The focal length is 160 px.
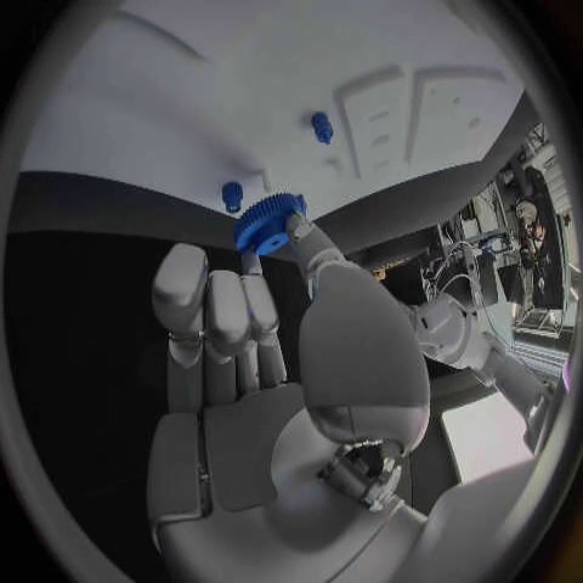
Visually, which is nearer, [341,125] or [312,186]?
[341,125]

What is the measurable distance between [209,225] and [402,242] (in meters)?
1.39

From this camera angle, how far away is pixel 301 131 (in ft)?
0.36

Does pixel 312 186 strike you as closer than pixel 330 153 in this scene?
No

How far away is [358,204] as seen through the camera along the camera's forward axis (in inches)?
10.29

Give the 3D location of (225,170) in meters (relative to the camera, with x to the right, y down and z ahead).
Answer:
(-0.057, -0.089, 0.129)

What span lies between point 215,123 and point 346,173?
148mm

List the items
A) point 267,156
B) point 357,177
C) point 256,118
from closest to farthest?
1. point 256,118
2. point 267,156
3. point 357,177

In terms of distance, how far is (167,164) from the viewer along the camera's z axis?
9.7 cm

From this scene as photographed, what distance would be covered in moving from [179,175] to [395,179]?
0.861ft

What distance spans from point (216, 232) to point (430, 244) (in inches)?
56.63

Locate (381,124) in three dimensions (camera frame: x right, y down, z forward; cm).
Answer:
(8.0, -11.2, 9.7)

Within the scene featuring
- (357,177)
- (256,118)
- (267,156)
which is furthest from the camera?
(357,177)

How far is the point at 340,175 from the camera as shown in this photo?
0.17 meters

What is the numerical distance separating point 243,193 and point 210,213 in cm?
5.6

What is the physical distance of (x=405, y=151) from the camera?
12.8 centimetres

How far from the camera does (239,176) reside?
14.2 centimetres

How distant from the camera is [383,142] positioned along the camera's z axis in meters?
0.12

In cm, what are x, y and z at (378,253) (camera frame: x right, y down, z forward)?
(77.7, -25.6, 125.6)

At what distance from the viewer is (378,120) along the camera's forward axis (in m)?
0.09

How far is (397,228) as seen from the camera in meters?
0.43

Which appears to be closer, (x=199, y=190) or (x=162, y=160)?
(x=162, y=160)

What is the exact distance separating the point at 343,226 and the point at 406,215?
0.18 meters
